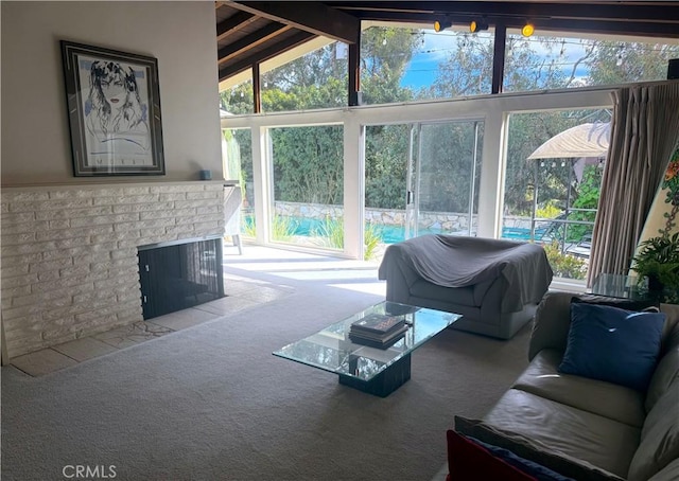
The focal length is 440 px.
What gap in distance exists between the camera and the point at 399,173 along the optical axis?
5.98 metres

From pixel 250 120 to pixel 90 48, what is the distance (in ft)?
12.3

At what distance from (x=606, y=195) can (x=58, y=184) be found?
16.0 feet

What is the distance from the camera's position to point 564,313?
2387 mm

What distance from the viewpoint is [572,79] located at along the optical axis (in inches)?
181

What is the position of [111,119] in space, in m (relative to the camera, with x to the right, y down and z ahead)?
(-1.87, -1.00, 3.60)

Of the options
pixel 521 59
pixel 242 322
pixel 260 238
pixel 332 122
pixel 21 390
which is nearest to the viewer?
pixel 21 390

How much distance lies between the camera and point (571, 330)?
2.22 m

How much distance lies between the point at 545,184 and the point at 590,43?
146cm

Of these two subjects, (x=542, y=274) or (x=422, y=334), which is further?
(x=542, y=274)

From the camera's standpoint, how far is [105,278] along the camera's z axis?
367 centimetres

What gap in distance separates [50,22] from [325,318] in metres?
3.12

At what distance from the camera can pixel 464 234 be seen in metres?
5.53

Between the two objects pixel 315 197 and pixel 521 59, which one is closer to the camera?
pixel 521 59

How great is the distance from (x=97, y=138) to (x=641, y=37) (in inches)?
198

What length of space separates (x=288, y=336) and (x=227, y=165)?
4.80 metres

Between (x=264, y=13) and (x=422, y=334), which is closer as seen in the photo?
(x=422, y=334)

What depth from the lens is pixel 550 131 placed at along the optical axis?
4801 millimetres

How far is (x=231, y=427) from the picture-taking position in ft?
7.61

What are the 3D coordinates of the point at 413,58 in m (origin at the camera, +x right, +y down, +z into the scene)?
(0.92, -2.28, 5.50)

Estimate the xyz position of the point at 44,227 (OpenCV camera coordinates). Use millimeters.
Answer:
(-2181, -98, 3246)

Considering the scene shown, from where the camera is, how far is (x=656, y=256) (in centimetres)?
307

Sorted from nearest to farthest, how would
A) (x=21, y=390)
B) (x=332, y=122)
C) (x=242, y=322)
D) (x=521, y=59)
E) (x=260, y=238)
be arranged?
1. (x=21, y=390)
2. (x=242, y=322)
3. (x=521, y=59)
4. (x=332, y=122)
5. (x=260, y=238)
